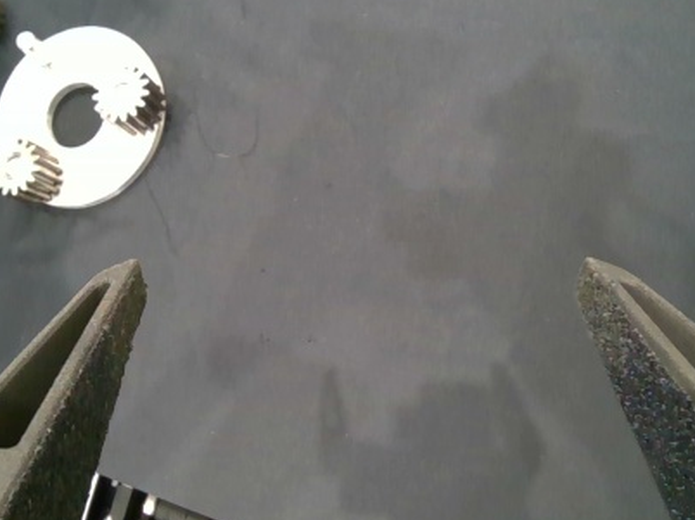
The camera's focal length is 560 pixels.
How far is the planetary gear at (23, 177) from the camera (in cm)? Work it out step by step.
True size ≈ 4.0 cm
Edges: (19, 198), (32, 144)
Apparent size = √((32 − 19)² + (198 − 144)²) = 56 px
Distance = focal length × true size ÷ apparent size = 560 × 4.0 ÷ 56 = 40.0 cm
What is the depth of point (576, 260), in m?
0.338
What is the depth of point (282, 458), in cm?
36.2
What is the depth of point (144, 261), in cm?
39.8
